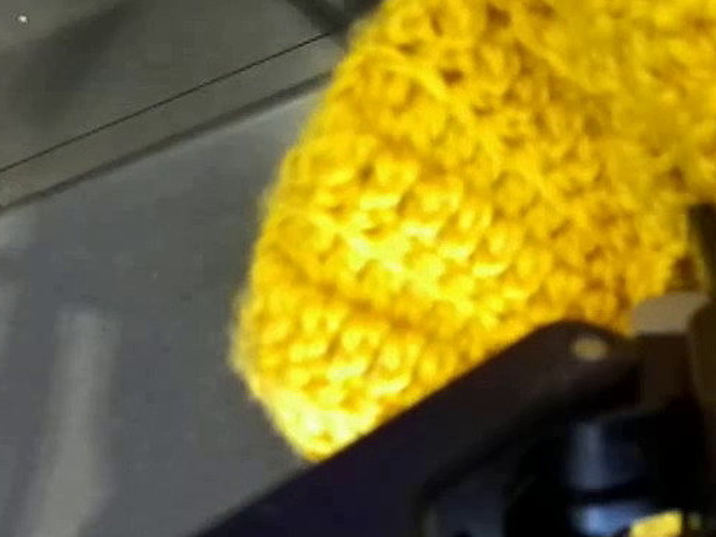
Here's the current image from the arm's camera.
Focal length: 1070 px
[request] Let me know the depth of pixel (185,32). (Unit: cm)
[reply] 112.4 cm
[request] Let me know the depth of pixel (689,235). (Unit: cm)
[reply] 15.3 cm
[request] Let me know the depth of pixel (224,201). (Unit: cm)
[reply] 20.5 cm
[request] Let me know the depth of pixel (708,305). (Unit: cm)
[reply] 12.8 cm
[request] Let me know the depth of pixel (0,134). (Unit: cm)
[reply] 117.6 cm
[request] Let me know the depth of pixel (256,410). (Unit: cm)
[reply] 20.6 cm
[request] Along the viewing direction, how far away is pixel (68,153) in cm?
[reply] 116.1 cm
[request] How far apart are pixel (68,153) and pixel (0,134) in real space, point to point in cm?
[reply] 7.4 cm
